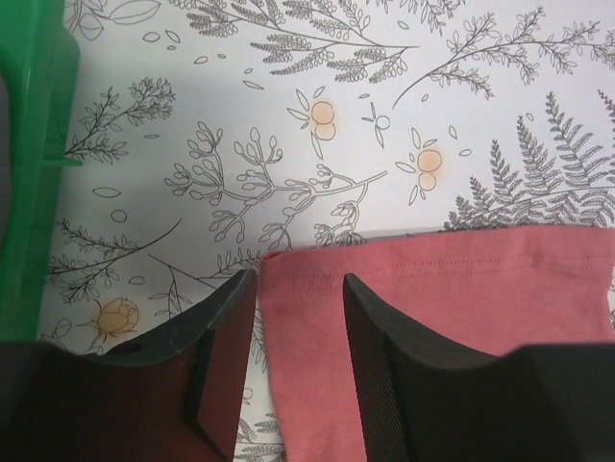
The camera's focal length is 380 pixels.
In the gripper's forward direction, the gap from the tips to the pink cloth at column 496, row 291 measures 1.0 in.
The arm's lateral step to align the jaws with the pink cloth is 4.2 in right.
